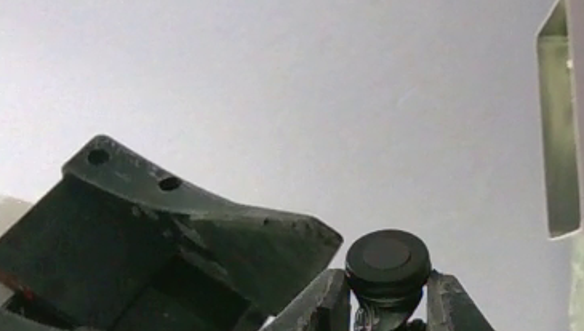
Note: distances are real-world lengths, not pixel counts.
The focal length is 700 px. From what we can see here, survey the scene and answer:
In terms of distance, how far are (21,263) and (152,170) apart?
0.05 metres

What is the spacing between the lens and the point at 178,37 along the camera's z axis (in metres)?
0.73

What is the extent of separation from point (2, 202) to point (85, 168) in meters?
0.04

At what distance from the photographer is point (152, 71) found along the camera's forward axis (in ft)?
2.43

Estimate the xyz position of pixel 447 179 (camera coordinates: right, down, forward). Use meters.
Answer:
(0.164, 0.015, 0.716)

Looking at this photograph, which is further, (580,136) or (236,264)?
(580,136)

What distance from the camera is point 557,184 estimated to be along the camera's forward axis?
59.5 cm

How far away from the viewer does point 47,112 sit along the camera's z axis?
2.498 feet

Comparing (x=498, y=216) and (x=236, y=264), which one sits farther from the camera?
(x=498, y=216)

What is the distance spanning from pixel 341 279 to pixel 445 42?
1.977 ft

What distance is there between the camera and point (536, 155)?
2.296 feet

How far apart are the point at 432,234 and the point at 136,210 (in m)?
0.51

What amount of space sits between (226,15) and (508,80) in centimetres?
29.3

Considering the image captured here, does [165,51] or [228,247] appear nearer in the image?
[228,247]

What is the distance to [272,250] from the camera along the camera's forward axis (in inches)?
8.90

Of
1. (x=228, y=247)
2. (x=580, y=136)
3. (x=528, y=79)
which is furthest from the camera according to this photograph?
(x=528, y=79)

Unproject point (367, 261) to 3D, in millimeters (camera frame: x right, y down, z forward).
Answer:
(16, 20, 141)

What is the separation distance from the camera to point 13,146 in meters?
0.77

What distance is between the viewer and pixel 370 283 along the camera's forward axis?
0.14 meters

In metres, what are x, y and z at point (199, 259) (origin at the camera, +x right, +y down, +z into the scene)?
(-0.033, 0.035, 0.267)

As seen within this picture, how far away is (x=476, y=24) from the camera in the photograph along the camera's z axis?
692 mm

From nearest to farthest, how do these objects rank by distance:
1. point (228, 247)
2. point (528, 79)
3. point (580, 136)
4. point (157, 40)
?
point (228, 247) → point (580, 136) → point (528, 79) → point (157, 40)

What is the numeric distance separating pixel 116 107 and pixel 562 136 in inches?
17.57
